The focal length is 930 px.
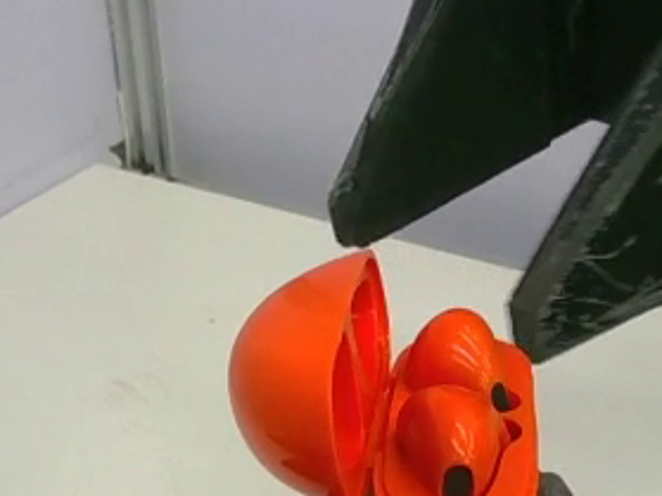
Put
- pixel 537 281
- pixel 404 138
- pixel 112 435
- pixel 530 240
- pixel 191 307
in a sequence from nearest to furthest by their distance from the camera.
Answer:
1. pixel 537 281
2. pixel 404 138
3. pixel 112 435
4. pixel 191 307
5. pixel 530 240

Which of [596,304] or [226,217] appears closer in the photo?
[596,304]

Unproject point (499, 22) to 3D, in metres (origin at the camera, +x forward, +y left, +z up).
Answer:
(0.201, -0.036, 0.048)

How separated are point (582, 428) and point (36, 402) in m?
0.360

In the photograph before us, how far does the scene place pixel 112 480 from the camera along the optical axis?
0.561 meters

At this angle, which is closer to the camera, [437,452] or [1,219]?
[437,452]

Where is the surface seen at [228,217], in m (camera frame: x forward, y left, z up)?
(0.855, 0.088, 0.025)

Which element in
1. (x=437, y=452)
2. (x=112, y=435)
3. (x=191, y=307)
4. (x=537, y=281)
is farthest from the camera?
(x=191, y=307)

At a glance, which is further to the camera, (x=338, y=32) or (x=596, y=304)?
(x=338, y=32)

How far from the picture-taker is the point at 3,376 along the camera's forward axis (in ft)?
2.133

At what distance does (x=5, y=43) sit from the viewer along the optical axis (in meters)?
0.831

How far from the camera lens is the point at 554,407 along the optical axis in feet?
2.037

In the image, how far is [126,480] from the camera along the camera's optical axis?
56.1cm

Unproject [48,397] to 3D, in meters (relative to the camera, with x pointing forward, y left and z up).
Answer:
(0.632, 0.183, -0.100)

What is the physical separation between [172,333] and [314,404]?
1.987 feet

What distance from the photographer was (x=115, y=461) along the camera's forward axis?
0.576m

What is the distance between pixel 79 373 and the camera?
65.3 centimetres

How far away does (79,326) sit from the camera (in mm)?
703

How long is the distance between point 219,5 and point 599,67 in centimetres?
72.0

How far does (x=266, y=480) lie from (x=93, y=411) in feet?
0.435

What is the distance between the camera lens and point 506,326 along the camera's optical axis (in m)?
0.709

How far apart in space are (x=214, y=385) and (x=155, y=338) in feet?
0.241

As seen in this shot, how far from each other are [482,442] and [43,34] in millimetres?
829
